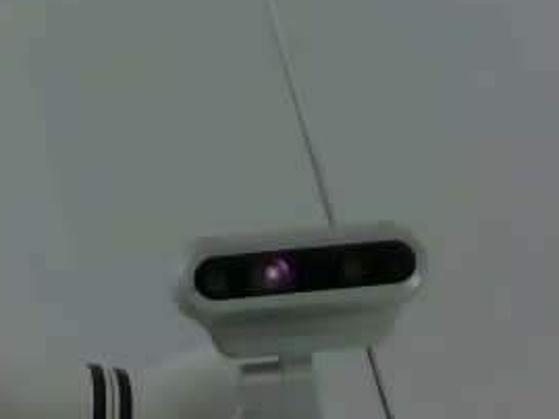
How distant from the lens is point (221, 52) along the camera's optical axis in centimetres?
85.5

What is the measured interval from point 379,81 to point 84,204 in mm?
219

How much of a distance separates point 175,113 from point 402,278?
1.275 ft

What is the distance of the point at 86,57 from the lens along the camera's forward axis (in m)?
0.851

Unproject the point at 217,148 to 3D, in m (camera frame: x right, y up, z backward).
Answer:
(-0.042, 0.042, -0.857)

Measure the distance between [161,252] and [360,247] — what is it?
1.233ft

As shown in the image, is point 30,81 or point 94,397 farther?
point 30,81

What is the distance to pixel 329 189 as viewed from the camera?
34.03 inches

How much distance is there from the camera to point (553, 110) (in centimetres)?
87.4

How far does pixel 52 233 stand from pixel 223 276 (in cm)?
37.7

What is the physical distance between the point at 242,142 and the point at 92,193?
0.356ft

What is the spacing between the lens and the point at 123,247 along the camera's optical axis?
0.853 m

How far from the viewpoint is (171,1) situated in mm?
853

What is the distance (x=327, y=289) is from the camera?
1.620ft

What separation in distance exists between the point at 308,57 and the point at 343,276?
1.276ft

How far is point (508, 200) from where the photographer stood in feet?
2.864

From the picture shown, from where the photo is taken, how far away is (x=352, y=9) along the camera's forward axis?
0.864 metres

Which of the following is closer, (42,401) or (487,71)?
(42,401)

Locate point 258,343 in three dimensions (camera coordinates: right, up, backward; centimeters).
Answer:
(-0.9, -5.5, -51.5)

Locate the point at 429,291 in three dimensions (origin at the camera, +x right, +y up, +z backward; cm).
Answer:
(10.2, -5.6, -87.1)

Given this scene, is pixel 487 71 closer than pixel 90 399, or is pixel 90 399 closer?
pixel 90 399
